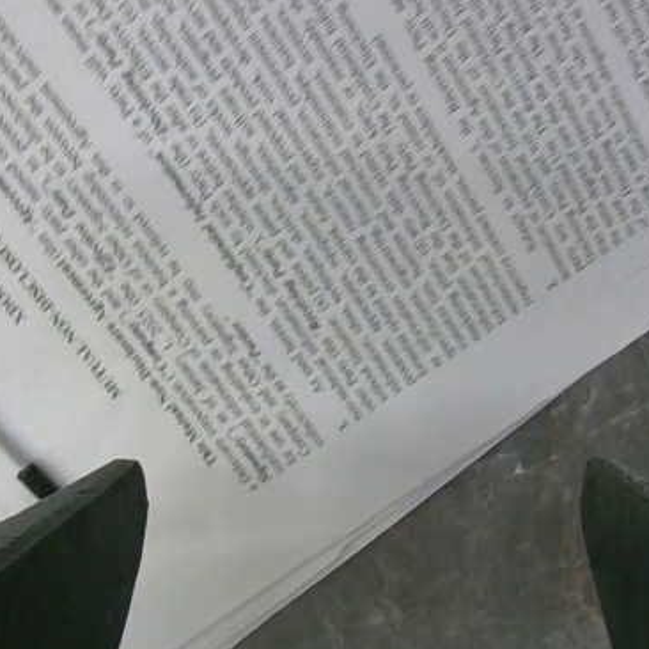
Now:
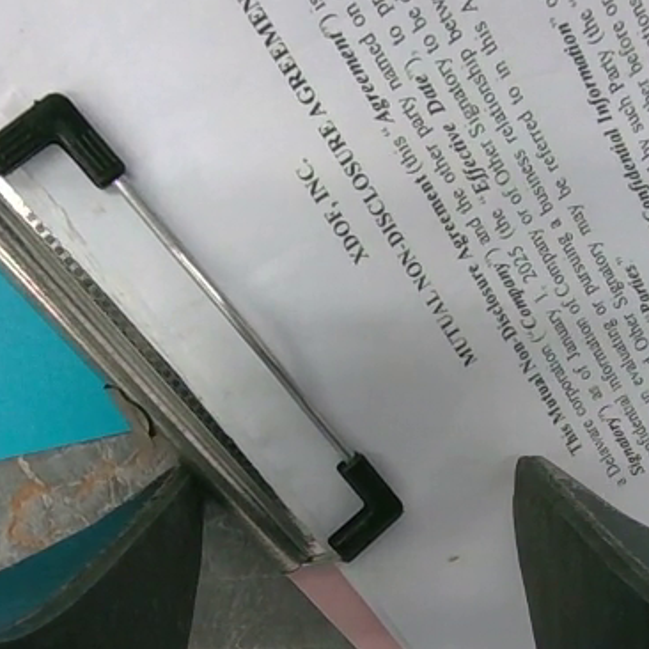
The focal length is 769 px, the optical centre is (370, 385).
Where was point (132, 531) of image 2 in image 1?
on the gripper
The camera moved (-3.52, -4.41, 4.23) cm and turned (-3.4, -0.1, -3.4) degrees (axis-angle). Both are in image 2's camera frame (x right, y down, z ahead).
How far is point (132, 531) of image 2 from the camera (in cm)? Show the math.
Match in image 1: it moves with the camera, so can't triangulate
Estimated depth ≈ 10.4 cm
